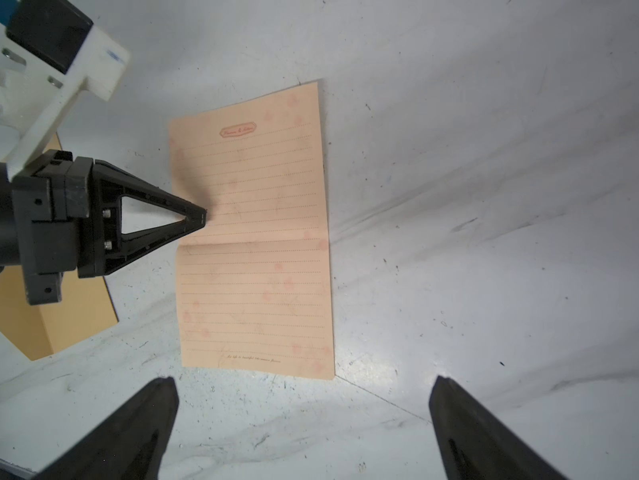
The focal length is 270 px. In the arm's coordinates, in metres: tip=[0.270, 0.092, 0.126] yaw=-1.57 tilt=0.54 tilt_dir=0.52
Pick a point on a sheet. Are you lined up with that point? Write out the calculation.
Sheet: pixel (247, 151)
Going straight down, the gripper lands at: (348, 312)
Offset right in the image ≈ -0.085 m
Offset up in the image ≈ 0.120 m
Image right, in the arm's axes = (cos(yaw), sin(yaw)) = (cos(-1.57), sin(-1.57)) = (0.001, -1.000)
Image up, in the arm's axes = (-sin(yaw), cos(yaw)) = (1.000, 0.001)
Move = offset right * image right + offset up * image up = -0.085 * (0.001, -1.000) + 0.120 * (1.000, 0.001) = (0.120, 0.085) m
Goal = tip + move = (0.270, 0.092) + (0.120, 0.085) = (0.390, 0.177) m
Distance to move = sqrt(0.120^2 + 0.085^2) = 0.147 m
Lined up (within 0.02 m)? 0.147 >= 0.02, so no
